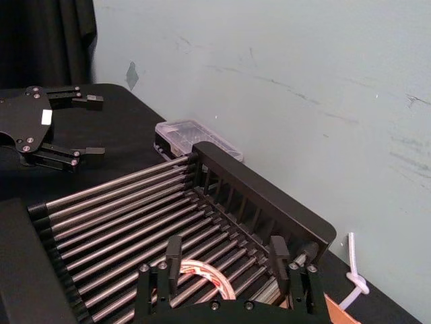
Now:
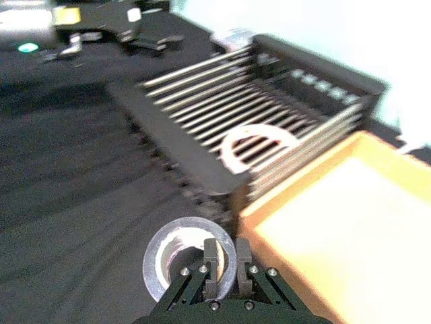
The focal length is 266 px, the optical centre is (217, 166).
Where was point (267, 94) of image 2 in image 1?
[207, 208]
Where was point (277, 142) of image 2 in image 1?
[212, 283]
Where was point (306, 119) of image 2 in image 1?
[246, 248]
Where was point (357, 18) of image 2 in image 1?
[302, 142]
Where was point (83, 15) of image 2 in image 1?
out of view
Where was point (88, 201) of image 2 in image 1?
out of view
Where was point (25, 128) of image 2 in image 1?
out of view
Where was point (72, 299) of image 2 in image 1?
out of view
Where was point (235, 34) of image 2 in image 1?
[180, 128]
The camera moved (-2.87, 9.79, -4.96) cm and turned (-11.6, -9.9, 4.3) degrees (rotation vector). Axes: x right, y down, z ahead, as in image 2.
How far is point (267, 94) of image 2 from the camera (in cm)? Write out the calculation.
In image 1: (207, 208)
Lens distortion: small
Without the rotation = (207, 208) rotated by (11.6, 9.9, -4.3) degrees = (254, 153)
Shift in y = 153 - 94 = 59 px
Pixels from centre = 153 - 166 = -13 px
Depth = (focal length * move down - pixels from centre * move ahead) / shift = (266 * 9.79 - (-13) * (-4.96)) / 59 = (2604.14 - 64.48) / 59 = 2539.66 / 59 = 43.0 cm
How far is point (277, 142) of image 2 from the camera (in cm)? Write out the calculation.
In image 1: (212, 283)
Lens distortion: small
Without the rotation = (212, 283) rotated by (11.6, 9.9, -4.3) degrees = (264, 223)
Shift in y = 223 - 142 = 81 px
Pixels from centre = 223 - 166 = 57 px
Depth = (focal length * move down - pixels from centre * move ahead) / shift = (266 * 9.79 - 57 * (-4.96)) / 81 = (2604.14 - (-282.72)) / 81 = 2886.86 / 81 = 35.6 cm
